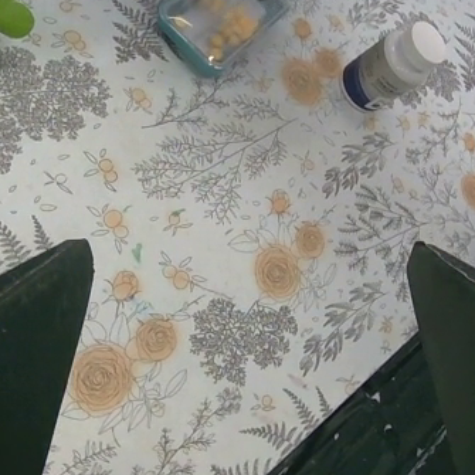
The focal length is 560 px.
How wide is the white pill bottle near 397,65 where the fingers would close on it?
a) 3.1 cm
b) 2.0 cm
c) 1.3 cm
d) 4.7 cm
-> d
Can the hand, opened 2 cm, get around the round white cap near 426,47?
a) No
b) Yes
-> a
